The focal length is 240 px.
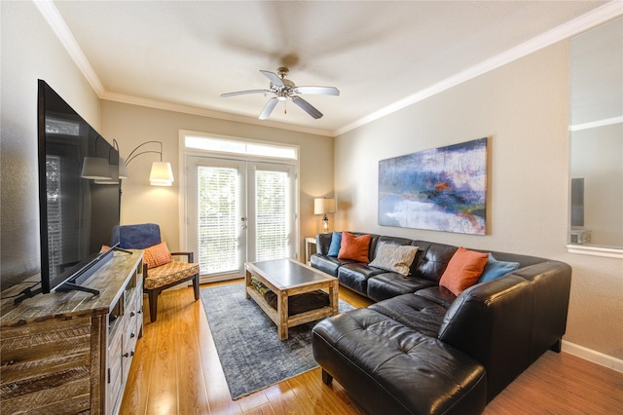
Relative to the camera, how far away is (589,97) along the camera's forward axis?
1979 millimetres

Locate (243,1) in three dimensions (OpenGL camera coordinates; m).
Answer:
(-0.50, 1.51, -1.79)

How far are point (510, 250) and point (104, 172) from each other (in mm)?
3762

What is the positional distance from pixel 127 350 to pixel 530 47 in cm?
411

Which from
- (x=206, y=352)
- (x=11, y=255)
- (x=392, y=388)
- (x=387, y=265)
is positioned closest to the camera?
(x=392, y=388)

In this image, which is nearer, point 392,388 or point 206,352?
point 392,388

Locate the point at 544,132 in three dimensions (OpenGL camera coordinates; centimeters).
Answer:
(211, 68, -220)

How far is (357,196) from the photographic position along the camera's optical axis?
4496 mm

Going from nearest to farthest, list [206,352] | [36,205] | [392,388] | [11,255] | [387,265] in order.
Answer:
1. [392,388]
2. [11,255]
3. [36,205]
4. [206,352]
5. [387,265]

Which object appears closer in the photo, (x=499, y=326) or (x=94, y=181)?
(x=499, y=326)

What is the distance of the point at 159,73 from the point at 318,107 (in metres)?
2.09

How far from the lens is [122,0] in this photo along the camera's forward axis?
179 cm

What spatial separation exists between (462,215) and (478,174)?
0.48 m

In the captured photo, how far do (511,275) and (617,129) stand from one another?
1503mm

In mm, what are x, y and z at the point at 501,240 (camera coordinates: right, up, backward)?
(1966, -337, -2514)

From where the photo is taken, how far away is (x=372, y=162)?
4137 millimetres

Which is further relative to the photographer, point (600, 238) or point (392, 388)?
point (600, 238)

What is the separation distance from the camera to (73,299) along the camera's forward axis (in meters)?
1.18

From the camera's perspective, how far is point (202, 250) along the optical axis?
3863 mm

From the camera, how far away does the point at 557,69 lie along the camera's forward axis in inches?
83.3

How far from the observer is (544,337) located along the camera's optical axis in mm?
1772

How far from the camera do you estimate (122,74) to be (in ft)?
9.23

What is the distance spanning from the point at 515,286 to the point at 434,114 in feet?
7.81
